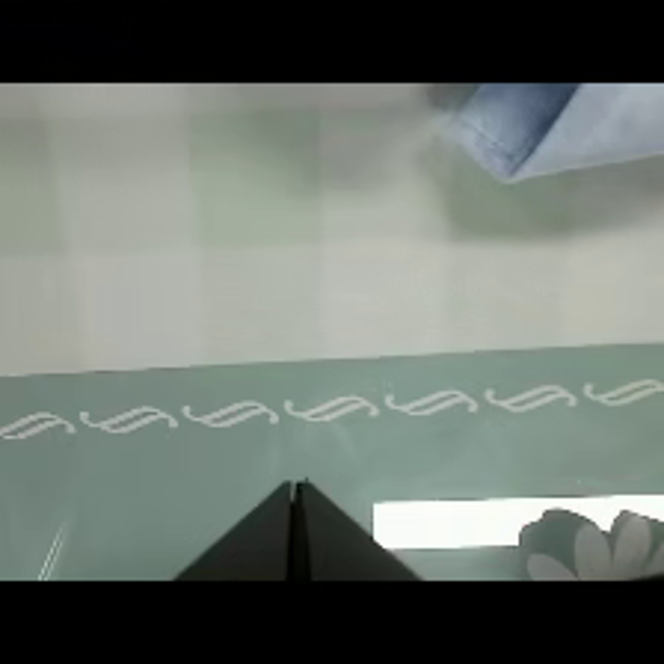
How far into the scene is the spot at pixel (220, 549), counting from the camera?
The spot at pixel (220, 549) is at a depth of 14.5 cm.
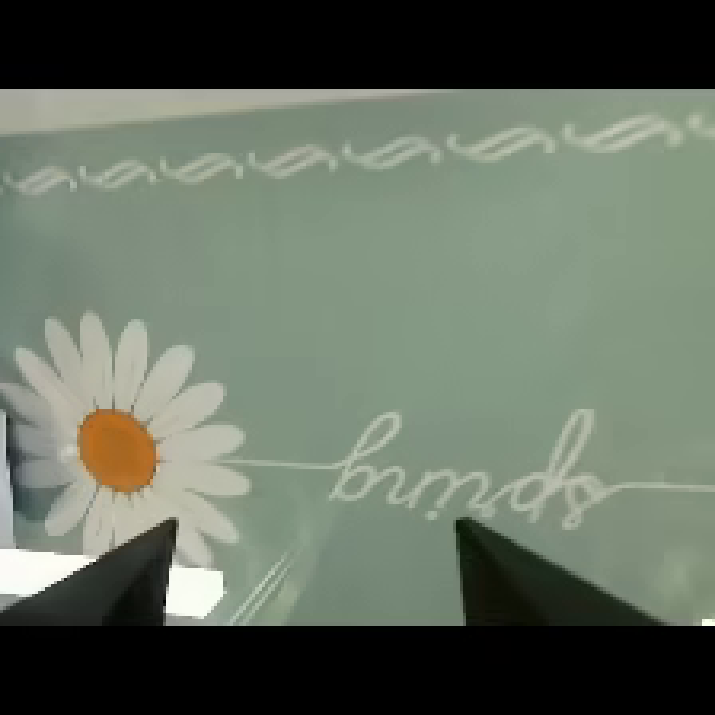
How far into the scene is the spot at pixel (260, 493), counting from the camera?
The spot at pixel (260, 493) is at a depth of 31.7 cm.
